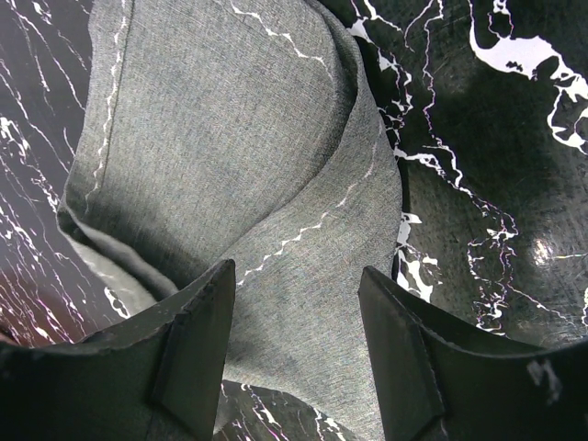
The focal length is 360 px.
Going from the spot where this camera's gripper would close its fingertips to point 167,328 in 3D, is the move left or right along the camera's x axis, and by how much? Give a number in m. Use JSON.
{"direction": "left", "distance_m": 0.028}

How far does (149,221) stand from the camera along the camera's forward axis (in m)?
0.297

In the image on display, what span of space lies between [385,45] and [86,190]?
271 millimetres

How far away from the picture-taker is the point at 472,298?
0.196m

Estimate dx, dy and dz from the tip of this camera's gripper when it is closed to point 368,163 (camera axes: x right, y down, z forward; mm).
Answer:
(37, -49, 27)

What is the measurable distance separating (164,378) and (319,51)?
16.4cm

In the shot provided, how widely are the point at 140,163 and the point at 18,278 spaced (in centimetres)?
32.8

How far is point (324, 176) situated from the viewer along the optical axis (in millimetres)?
184

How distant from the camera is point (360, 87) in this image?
0.162m

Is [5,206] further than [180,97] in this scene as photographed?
Yes

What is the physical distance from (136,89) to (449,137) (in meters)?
0.208

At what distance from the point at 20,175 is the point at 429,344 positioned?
0.435 m

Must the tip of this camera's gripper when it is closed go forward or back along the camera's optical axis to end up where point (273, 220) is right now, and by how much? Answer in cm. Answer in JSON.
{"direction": "forward", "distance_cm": 6.6}

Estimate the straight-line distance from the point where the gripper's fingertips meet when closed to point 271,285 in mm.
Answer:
106

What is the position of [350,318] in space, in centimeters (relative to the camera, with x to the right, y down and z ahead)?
(3.1, 5.6, 21.3)

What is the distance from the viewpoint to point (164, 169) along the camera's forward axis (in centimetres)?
26.5

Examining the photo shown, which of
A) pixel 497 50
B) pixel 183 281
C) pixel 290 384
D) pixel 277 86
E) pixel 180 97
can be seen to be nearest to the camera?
pixel 497 50

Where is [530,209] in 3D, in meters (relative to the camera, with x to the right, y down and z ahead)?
(0.109, -0.007, 0.167)

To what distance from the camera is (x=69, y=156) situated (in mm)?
315

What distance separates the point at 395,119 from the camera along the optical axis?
7.06 inches

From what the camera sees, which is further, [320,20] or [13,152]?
[13,152]

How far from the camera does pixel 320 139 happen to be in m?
0.201

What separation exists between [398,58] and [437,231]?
90mm

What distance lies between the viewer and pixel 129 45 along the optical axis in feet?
0.777

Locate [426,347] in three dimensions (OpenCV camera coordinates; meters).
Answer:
(0.026, 0.025, 0.073)

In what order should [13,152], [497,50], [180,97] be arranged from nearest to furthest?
[497,50]
[180,97]
[13,152]

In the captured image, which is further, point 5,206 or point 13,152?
point 5,206
